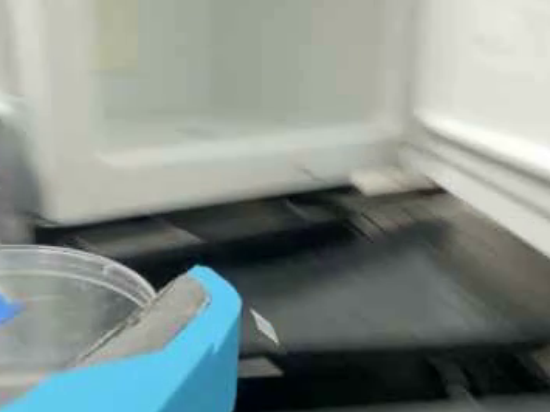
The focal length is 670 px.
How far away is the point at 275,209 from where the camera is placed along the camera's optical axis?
486 millimetres

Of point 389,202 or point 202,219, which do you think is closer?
point 202,219

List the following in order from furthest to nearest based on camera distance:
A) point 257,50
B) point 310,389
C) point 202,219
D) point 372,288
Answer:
1. point 257,50
2. point 202,219
3. point 372,288
4. point 310,389

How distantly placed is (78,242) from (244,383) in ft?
0.45

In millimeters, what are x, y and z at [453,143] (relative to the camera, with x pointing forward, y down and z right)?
(490, -43, 122)

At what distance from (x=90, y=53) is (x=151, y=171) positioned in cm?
8.2

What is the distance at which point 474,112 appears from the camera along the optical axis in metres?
0.45

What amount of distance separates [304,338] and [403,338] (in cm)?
4.8

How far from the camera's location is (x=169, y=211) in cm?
46.2

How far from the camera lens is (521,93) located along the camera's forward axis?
38.5 cm

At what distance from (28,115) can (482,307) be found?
276mm

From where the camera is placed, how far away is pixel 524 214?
0.39 meters

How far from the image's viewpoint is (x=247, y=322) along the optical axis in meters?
0.35

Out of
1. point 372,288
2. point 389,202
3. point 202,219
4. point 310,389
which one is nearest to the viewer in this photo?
point 310,389

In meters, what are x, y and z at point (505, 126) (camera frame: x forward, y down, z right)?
(0.407, -0.045, 0.130)

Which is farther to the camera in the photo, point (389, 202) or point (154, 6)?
point (154, 6)

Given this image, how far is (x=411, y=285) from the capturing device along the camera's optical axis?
40.8 centimetres

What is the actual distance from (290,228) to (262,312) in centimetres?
9.6

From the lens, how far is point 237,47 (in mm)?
705

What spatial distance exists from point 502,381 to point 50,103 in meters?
0.28

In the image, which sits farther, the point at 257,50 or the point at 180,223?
the point at 257,50

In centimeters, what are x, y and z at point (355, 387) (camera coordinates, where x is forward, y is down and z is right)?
(33.6, 8.9, 3.9)

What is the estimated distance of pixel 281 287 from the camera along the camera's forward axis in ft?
1.32
